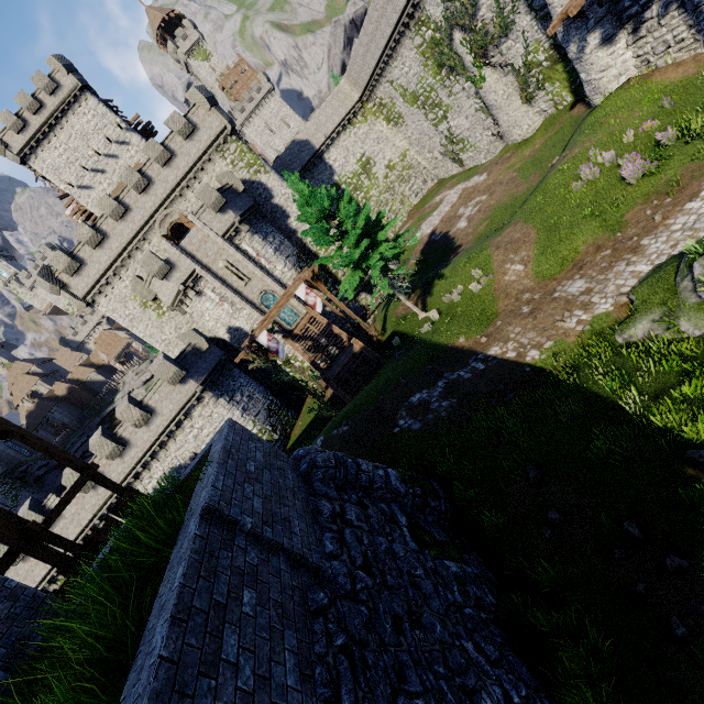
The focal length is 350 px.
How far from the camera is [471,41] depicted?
26312mm

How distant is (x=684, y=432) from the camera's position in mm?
6953

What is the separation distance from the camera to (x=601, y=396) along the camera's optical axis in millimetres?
9273

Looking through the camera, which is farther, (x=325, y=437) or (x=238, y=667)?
(x=325, y=437)

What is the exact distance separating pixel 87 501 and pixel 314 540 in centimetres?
2867

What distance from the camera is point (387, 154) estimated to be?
42719mm

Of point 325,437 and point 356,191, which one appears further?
point 356,191

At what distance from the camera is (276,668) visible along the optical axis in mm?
3467

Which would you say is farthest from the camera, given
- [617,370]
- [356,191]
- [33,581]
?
[356,191]

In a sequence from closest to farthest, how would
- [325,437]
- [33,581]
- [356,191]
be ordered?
1. [325,437]
2. [33,581]
3. [356,191]

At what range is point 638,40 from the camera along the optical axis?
58.7 ft

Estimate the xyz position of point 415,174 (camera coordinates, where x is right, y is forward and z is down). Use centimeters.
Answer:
(778, 4331, -2186)

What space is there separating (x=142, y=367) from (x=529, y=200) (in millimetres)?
63005

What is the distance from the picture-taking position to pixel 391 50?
32.3 metres

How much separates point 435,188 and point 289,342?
27.6 meters

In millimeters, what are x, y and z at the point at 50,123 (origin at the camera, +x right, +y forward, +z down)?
(-31149, 36312, -23546)

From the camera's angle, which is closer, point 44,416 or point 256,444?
point 256,444

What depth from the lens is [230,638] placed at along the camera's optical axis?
3398mm

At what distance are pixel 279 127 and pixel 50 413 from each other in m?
67.8

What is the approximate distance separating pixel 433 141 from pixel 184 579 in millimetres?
44959

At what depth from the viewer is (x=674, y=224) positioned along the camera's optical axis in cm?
1206

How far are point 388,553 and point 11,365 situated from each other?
90682 mm

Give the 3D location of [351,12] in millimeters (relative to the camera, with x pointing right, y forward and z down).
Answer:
(-106, 67562, -65134)
